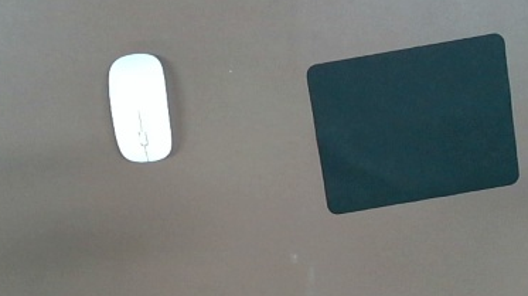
* **the white mouse maximum length (inches):** 4.5
* **width (the white mouse) (inches):** 2.3
* **distance from camera to the white mouse (inches):** 22.2
